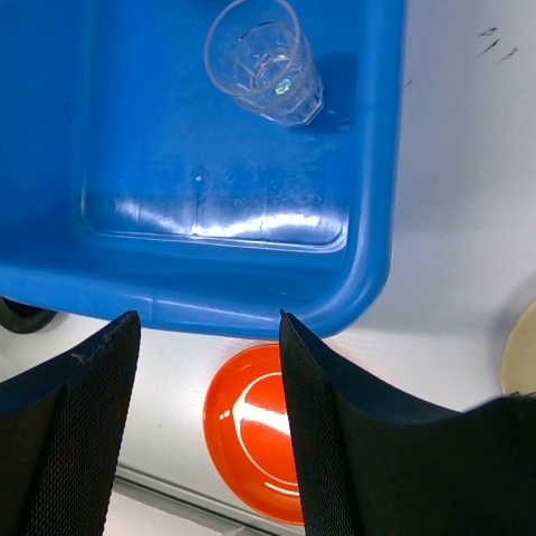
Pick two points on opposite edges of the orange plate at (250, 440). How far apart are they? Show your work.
Real size ≈ 13.8 cm
Edges: (236, 354), (258, 512)
Size in the image = √((258 - 236)² + (512 - 354)²) = 160 px
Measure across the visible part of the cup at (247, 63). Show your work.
Real size ≈ 7.6 cm
Edges: (204, 63), (314, 63)
Size in the image = 314 - 204 = 110 px
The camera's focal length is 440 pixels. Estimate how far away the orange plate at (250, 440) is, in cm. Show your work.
Depth = focal length × real size / size in the image = 440 × 13.8 / 160 = 38.0 cm
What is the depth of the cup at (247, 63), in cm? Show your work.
Depth = focal length × real size / size in the image = 440 × 7.6 / 110 = 30.4 cm
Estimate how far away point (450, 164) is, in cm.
31.9
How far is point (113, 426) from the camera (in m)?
0.12
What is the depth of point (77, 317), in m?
0.49
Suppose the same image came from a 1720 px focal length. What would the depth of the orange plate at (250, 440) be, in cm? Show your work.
Depth = focal length × real size / size in the image = 1720 × 13.8 / 160 = 148.3 cm
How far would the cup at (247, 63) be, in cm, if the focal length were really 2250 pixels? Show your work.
Depth = focal length × real size / size in the image = 2250 × 7.6 / 110 = 155.5 cm
